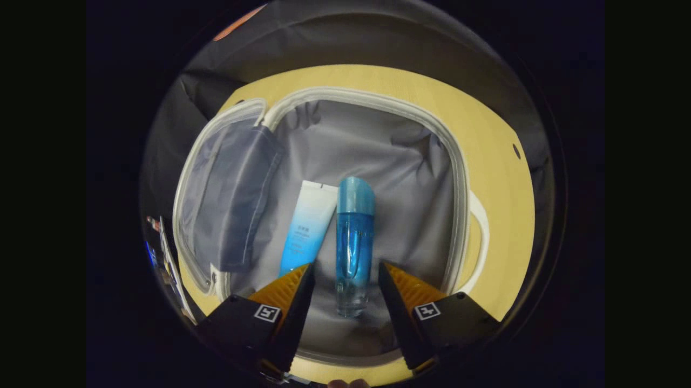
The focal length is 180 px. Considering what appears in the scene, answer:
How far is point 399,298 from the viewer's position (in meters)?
0.10

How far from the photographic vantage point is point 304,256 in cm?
16.5

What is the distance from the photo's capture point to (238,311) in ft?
0.22

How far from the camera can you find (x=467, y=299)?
0.230 feet

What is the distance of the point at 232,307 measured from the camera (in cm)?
6.8

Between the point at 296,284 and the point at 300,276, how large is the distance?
1.5 cm

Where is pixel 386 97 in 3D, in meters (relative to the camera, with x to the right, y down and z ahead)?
(0.045, -0.132, 0.144)

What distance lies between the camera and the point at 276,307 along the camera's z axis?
0.08m

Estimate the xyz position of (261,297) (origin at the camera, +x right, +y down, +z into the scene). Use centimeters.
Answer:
(-5.3, 6.4, 9.2)

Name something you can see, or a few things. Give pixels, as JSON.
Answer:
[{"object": "bottle", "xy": [353, 242]}, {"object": "suitcase", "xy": [459, 178]}]

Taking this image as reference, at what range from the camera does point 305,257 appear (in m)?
0.17

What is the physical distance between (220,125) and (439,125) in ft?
1.11

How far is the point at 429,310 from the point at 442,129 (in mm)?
172

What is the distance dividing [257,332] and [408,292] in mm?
94

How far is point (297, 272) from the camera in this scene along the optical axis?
13.7 cm
